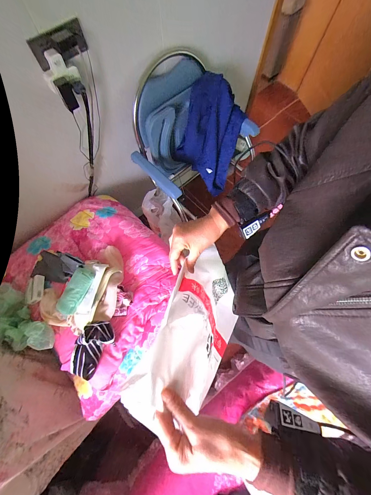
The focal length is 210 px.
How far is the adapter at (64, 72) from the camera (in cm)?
61.2
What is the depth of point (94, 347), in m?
0.68
